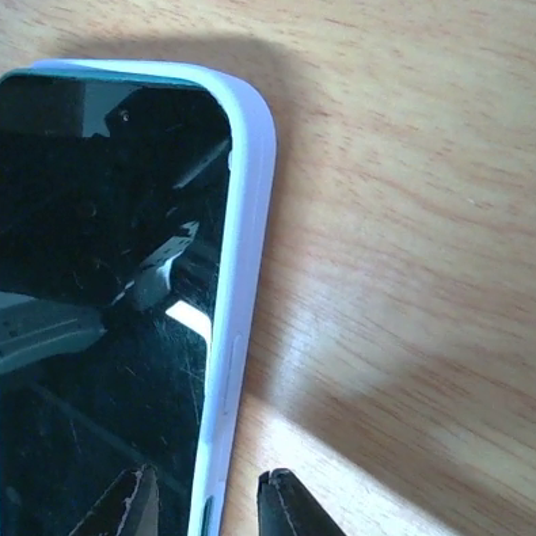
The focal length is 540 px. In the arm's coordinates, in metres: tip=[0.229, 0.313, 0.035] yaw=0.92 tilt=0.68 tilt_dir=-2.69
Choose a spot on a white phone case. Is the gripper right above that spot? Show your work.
White phone case: at (254, 137)
Spot straight below the gripper: (278, 446)
Error right in the image: about 0.000 m
Error up in the image: about 0.063 m
Image right, in the arm's axes = (cos(yaw), sin(yaw)) = (cos(0.92), sin(0.92)) = (0.606, 0.796)
Image up, in the arm's axes = (-sin(yaw), cos(yaw)) = (-0.796, 0.606)
Move = error right * image right + error up * image up = 0.000 * (0.606, 0.796) + 0.063 * (-0.796, 0.606) = (-0.050, 0.038) m
New position = tip + move = (0.229, 0.313) + (-0.050, 0.038) = (0.179, 0.351) m
Distance to move = sqrt((-0.050)^2 + 0.038^2) = 0.063 m
Lined up (within 0.02 m)? 0.063 >= 0.02, so no
